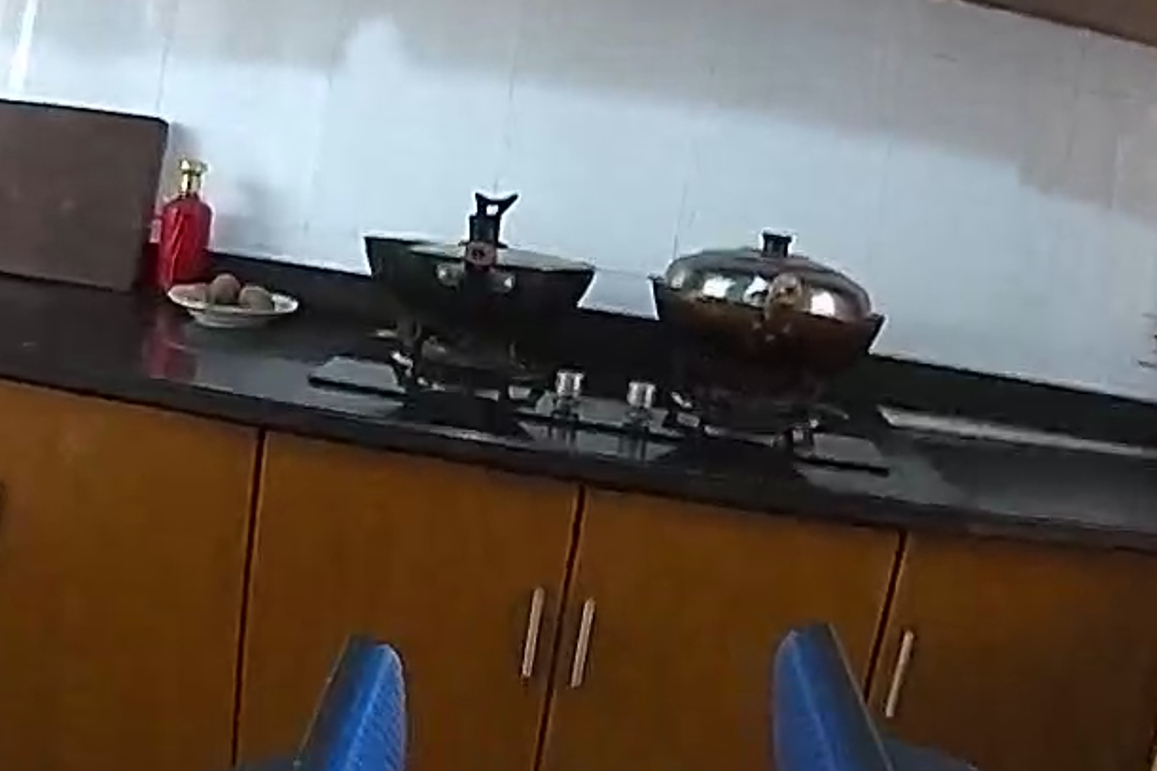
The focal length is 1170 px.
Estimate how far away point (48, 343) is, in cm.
135.2
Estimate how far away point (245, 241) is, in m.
1.79
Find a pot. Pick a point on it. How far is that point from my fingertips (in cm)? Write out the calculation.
Where the fingertips would meet: at (591, 673), depth: about 13.1 cm
Pot: at (760, 321), depth: about 142.4 cm
Ahead = object depth - fingertip depth = 142.4 - 13.1 = 129.3 cm
Right of the fingertips: about 20.4 cm
Down from the fingertips: about -9.2 cm
Distance = sqrt(ahead^2 + right^2 + down^2) = sqrt(129.3^2 + 20.4^2 + (-9.2)^2) = 131.2 cm
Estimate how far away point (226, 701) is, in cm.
131.4
